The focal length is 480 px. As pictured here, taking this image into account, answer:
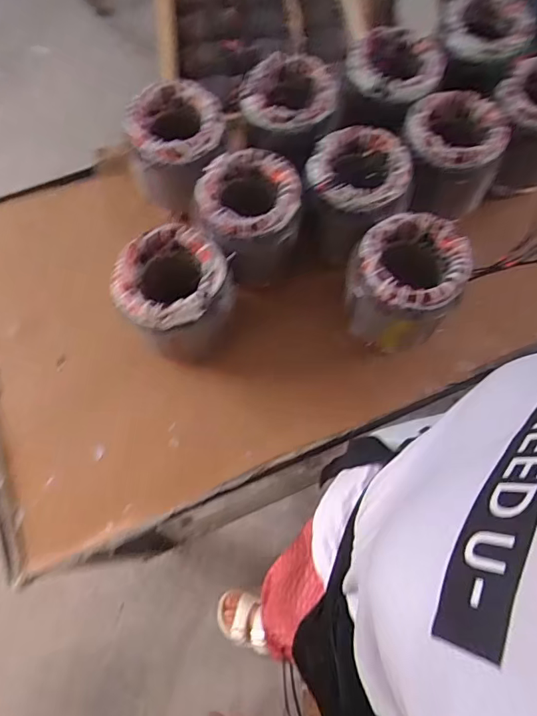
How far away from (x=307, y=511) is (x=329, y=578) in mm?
996

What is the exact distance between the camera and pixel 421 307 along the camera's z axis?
1.924 feet

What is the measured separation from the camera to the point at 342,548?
0.485 metres

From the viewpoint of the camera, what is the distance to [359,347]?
73.9cm

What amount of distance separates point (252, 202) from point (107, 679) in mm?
1333

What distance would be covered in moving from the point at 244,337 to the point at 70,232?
410 millimetres

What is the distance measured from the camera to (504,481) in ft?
0.828

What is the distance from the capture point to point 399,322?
0.625 meters

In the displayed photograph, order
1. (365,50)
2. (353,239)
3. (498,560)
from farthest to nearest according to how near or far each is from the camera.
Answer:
(365,50)
(353,239)
(498,560)

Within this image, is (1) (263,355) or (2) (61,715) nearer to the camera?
(1) (263,355)

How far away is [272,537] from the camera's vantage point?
1.413 meters

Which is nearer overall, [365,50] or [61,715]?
[365,50]

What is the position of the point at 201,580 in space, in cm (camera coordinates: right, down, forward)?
(-20.0, 66.4, 142.2)

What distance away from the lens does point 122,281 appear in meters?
0.595

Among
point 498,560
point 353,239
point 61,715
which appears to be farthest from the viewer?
point 61,715

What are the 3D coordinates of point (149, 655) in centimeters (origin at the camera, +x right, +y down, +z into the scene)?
(-33.9, 84.4, 135.0)

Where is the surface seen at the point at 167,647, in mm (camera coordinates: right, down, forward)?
(-290, 827, 1360)

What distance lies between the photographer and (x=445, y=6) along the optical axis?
769 mm

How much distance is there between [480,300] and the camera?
2.489ft

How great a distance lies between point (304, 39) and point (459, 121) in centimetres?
126.9

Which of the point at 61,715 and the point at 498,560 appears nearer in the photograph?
the point at 498,560

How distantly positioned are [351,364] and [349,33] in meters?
1.930

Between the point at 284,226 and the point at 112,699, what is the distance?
135.5cm
